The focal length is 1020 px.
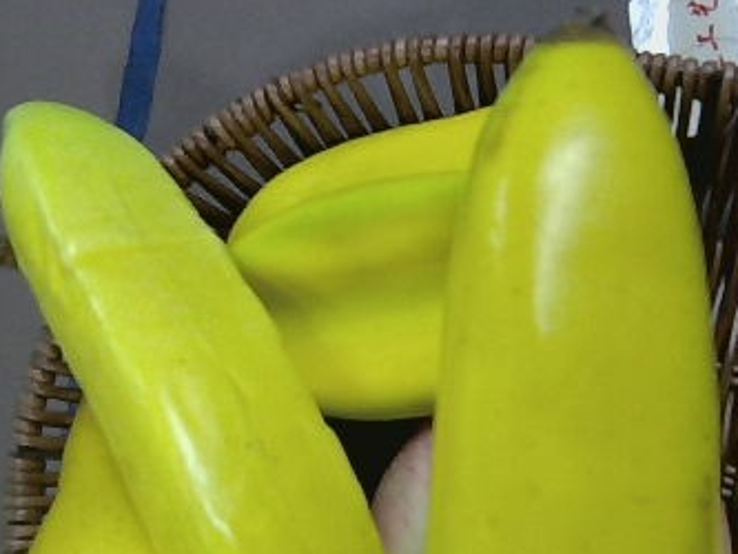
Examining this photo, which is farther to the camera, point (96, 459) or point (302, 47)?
point (302, 47)

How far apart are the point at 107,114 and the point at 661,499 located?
0.227 m

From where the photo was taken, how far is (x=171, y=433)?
0.186 m

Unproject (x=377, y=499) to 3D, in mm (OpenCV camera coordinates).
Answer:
(2, 45, 208)

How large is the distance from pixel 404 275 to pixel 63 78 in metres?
0.149

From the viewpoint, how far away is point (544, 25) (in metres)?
0.272

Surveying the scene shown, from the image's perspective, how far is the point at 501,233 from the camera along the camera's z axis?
0.406 ft

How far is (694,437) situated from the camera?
11.9cm

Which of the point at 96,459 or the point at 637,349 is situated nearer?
the point at 637,349

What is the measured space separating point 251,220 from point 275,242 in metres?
0.017

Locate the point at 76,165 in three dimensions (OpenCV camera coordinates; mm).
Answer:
(-59, -23, 217)

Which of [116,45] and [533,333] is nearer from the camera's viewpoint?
[533,333]

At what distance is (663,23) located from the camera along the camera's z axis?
260 millimetres

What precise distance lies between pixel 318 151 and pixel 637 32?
0.090 meters

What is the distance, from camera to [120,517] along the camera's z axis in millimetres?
213

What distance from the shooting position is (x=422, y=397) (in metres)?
0.208

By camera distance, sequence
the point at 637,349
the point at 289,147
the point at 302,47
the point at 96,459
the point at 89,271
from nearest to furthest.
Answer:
the point at 637,349 → the point at 89,271 → the point at 96,459 → the point at 289,147 → the point at 302,47

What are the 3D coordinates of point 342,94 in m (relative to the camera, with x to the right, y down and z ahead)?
(-0.006, -0.044, 0.251)

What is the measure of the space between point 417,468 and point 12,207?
100 millimetres

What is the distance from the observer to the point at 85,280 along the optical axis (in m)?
0.202

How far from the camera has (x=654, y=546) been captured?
11.6 cm

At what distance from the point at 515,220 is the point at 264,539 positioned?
85 mm

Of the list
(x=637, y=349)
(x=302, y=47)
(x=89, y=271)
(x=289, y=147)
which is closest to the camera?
(x=637, y=349)
